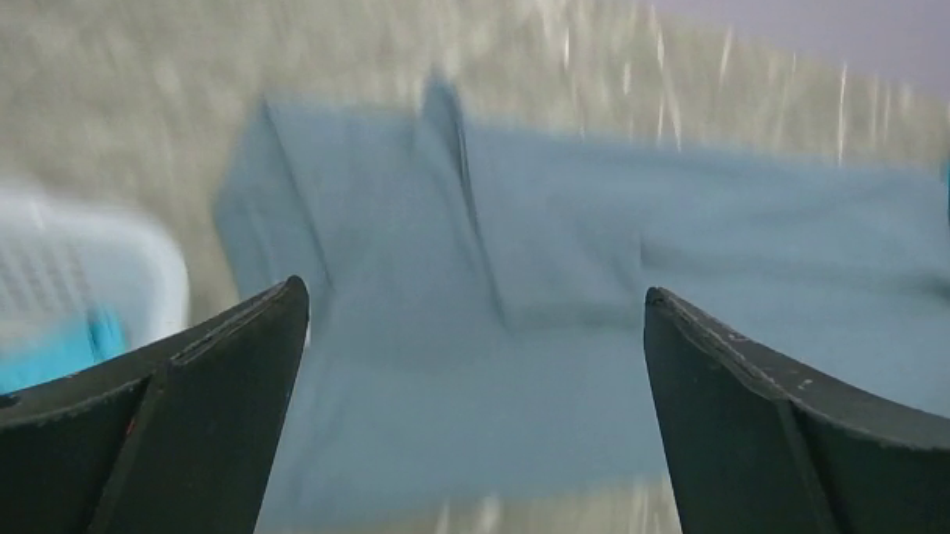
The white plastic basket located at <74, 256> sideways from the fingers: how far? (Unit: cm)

18.5 centimeters to the left

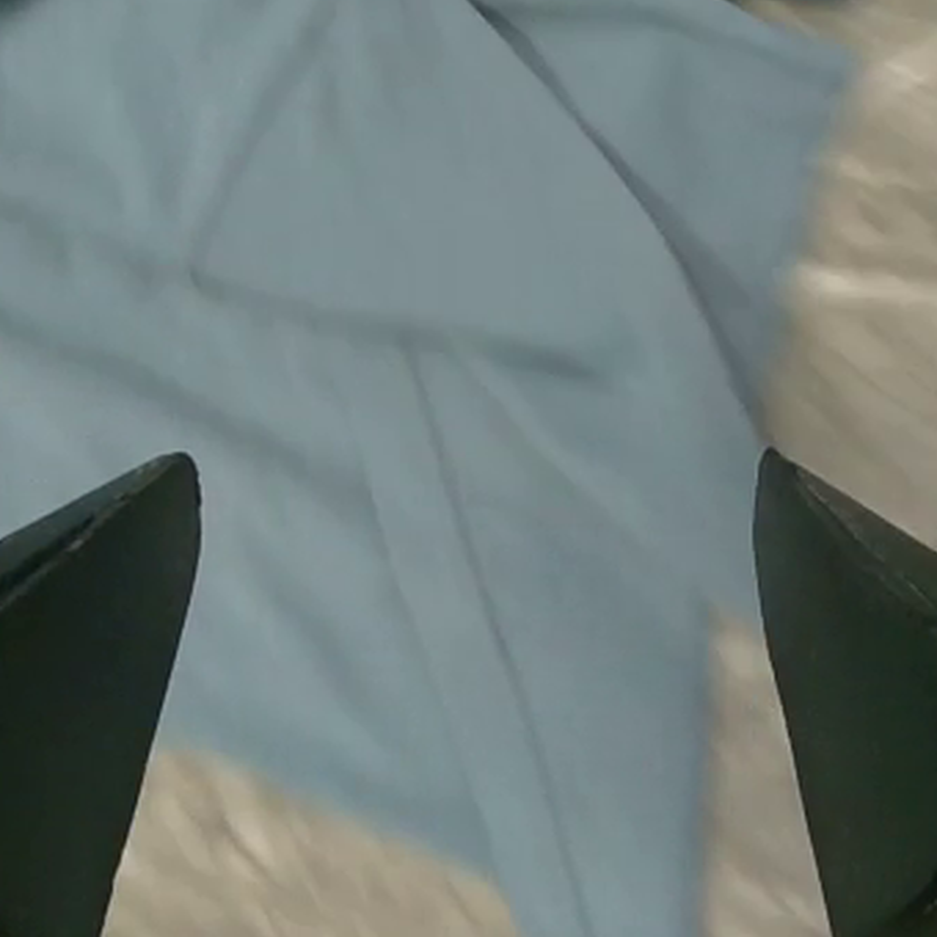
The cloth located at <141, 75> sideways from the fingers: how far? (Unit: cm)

10.1 centimeters to the left

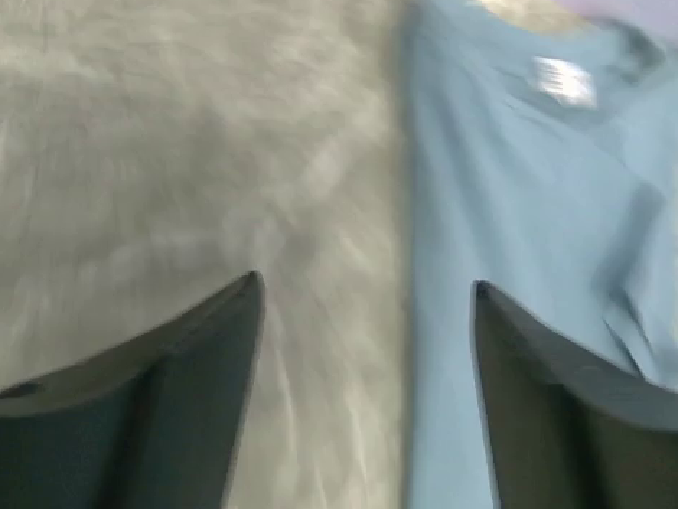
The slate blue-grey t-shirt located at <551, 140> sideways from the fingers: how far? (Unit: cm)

10.3 centimeters to the right

